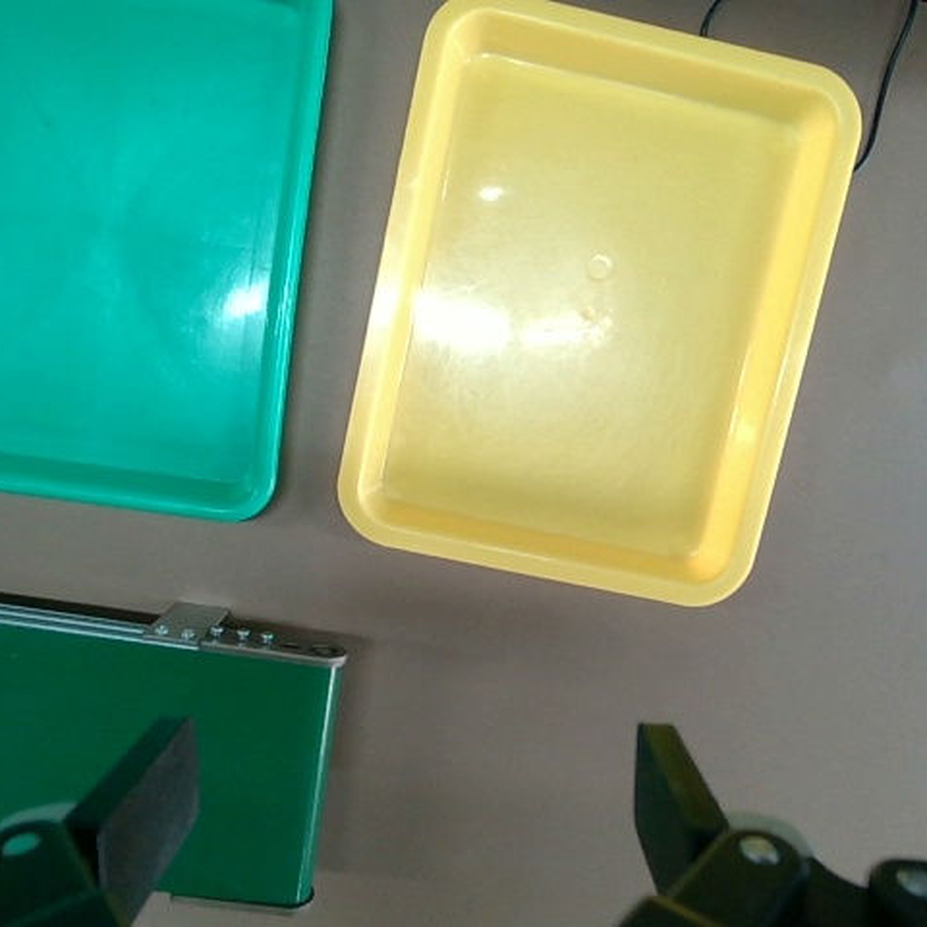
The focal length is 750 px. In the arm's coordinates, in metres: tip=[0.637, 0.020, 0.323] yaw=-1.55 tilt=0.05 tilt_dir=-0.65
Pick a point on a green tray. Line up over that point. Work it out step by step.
Green tray: pixel (91, 165)
Spot straight below the gripper: (435, 524)
Offset right in the picture ≈ -0.207 m
Offset up in the picture ≈ 0.226 m
Picture right, in the arm's axes = (cos(yaw), sin(yaw)) = (cos(-1.55), sin(-1.55)) = (0.021, -1.000)
Picture up, in the arm's axes = (-sin(yaw), cos(yaw)) = (1.000, 0.021)
Move = offset right × picture right + offset up × picture up = -0.207 × (0.021, -1.000) + 0.226 × (1.000, 0.021) = (0.222, 0.212) m
New position = tip + move = (0.637, 0.020) + (0.222, 0.212) = (0.859, 0.232) m
Distance to move = √(0.222² + 0.212²) = 0.307 m
Lined up before moving (within 0.02 m)? 0.307 ≥ 0.02, so no
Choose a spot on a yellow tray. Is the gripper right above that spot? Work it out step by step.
Yellow tray: pixel (618, 192)
Spot straight below the gripper: (435, 524)
Offset right in the picture ≈ 0.118 m
Offset up in the picture ≈ 0.207 m
Picture right, in the arm's axes = (cos(yaw), sin(yaw)) = (cos(-1.55), sin(-1.55)) = (0.021, -1.000)
Picture up, in the arm's axes = (-sin(yaw), cos(yaw)) = (1.000, 0.021)
Move = offset right × picture right + offset up × picture up = 0.118 × (0.021, -1.000) + 0.207 × (1.000, 0.021) = (0.209, -0.114) m
New position = tip + move = (0.637, 0.020) + (0.209, -0.114) = (0.846, -0.094) m
Distance to move = √(0.209² + (-0.114)²) = 0.238 m
Lined up (within 0.02 m)? 0.238 ≥ 0.02, so no
